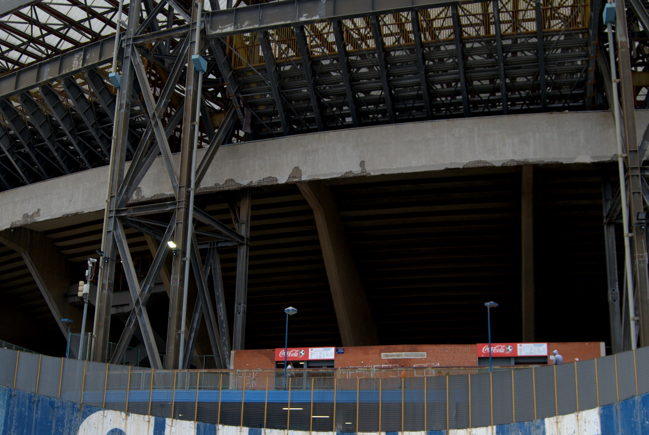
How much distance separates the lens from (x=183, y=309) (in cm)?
2923

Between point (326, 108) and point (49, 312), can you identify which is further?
point (49, 312)

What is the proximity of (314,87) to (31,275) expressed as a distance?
21.3 metres

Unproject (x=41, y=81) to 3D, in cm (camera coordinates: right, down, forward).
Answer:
(-1358, -652, 3583)

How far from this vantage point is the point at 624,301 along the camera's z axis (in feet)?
104

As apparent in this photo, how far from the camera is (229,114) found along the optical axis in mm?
35332

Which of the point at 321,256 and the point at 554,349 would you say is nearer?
the point at 554,349

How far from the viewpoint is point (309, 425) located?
2279 cm

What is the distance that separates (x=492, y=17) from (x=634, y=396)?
1767 centimetres

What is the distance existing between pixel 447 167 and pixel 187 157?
34.9 feet

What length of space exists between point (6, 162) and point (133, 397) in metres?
24.7

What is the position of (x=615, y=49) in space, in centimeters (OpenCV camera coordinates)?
(1099, -636, 3020)

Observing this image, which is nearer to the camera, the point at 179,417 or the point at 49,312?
the point at 179,417

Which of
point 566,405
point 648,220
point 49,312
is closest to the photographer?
point 566,405

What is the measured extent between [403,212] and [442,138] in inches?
218

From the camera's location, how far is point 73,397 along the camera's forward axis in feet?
73.2

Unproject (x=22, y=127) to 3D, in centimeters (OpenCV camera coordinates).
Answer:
(-1584, -474, 3892)

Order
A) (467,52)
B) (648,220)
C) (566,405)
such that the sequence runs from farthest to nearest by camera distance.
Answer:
1. (467,52)
2. (648,220)
3. (566,405)

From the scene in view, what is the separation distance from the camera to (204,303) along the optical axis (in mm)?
33834

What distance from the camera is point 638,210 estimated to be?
25.5 meters

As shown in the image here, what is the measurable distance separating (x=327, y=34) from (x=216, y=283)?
40.7 feet

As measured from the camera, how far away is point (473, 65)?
3403cm

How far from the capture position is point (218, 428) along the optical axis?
862 inches
